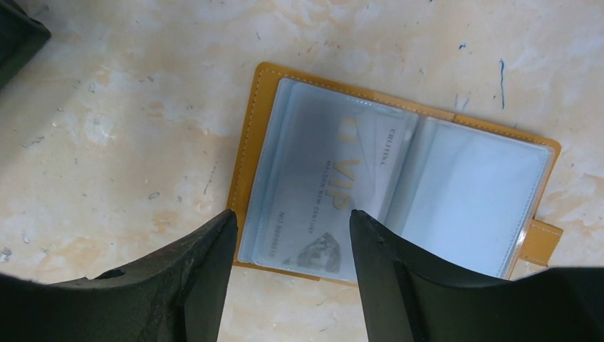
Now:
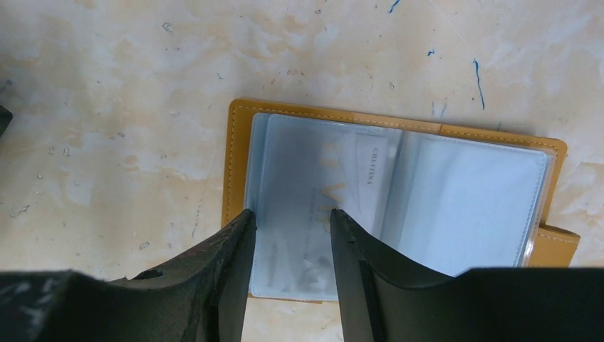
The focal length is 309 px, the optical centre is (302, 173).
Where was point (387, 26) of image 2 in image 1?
[425, 14]
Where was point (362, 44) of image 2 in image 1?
[399, 27]
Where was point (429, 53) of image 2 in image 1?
[461, 46]
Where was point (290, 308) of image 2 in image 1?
[290, 280]
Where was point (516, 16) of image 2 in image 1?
[545, 24]
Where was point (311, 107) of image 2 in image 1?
[342, 80]
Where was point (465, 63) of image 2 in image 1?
[492, 62]
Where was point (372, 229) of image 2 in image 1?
[383, 208]
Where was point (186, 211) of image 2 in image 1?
[202, 166]
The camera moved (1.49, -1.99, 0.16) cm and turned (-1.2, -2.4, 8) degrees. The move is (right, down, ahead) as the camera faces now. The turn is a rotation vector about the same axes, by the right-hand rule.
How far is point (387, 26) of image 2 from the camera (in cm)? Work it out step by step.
Same point in image 1: (425, 14)
Lens distortion: small
Without the rotation = (425, 14) rotated by (1.2, 2.4, -8) degrees = (417, -14)
Disparity in y = -14 − 26 = -40 px
Pixels from centre = -14 − 173 = -187 px
Depth = (focal length × move down − pixels from centre × move ahead) ÷ disparity = (309 × (-1.99) − (-187) × 0.16) ÷ (-40) = (-614.91 − (-29.92)) ÷ (-40) = -584.99 ÷ (-40) = 14.6 cm
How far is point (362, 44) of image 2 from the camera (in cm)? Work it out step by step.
Same point in image 1: (399, 27)
Lens distortion: small
Without the rotation = (399, 27) rotated by (1.2, 2.4, -8) degrees = (392, 4)
Disparity in y = 4 − 44 = -40 px
Pixels from centre = 4 − 173 = -169 px
Depth = (focal length × move down − pixels from centre × move ahead) ÷ disparity = (309 × (-1.99) − (-169) × 0.16) ÷ (-40) = (-614.91 − (-27.04)) ÷ (-40) = -587.87 ÷ (-40) = 14.7 cm
